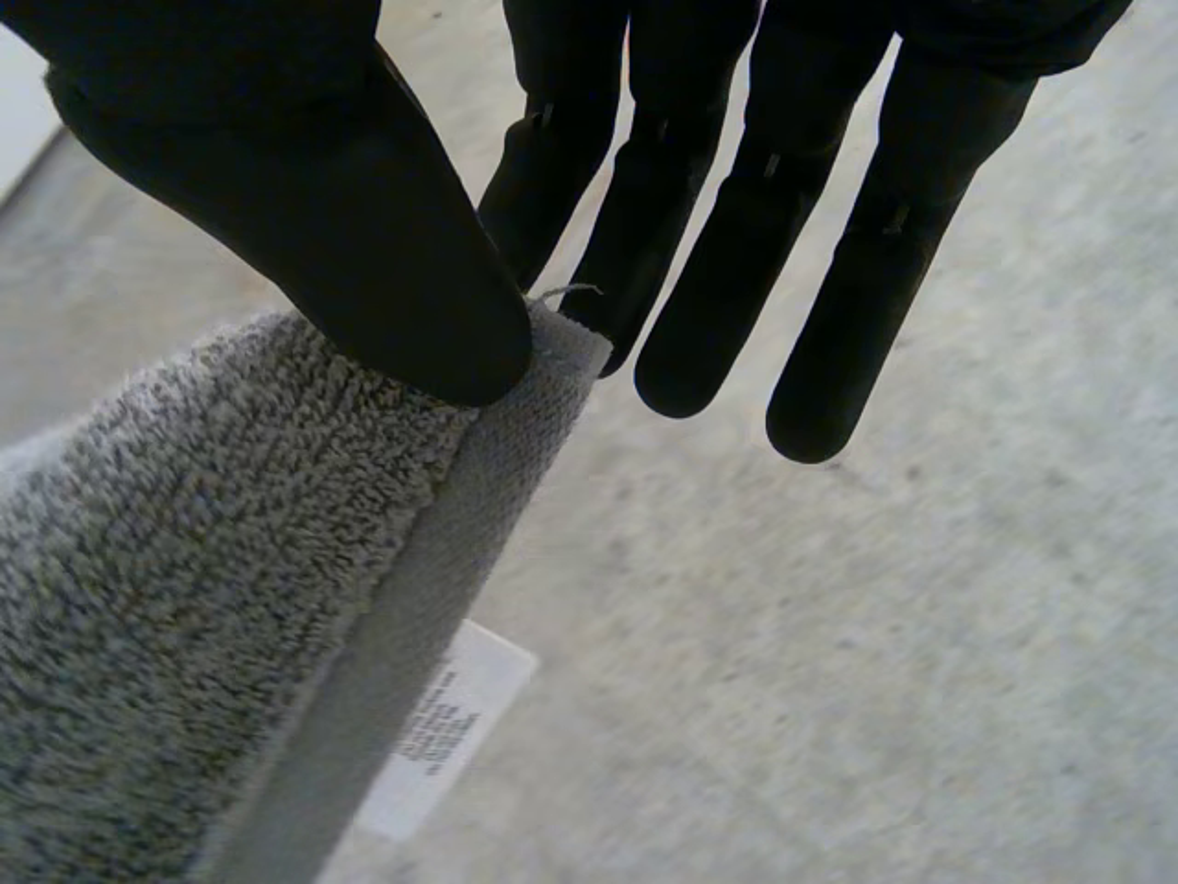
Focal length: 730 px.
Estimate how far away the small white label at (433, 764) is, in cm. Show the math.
Actual size ≈ 19.3 cm
Edges: (391, 839), (503, 640)
Size in pixels = √((503 − 391)² + (839 − 640)²) = 228 px
Distance from the camera = focal length × actual size / size in pixels = 730 × 19.3 / 228 = 61.8 cm
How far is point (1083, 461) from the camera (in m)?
0.575
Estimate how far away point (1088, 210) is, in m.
0.609
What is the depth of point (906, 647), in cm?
57.3
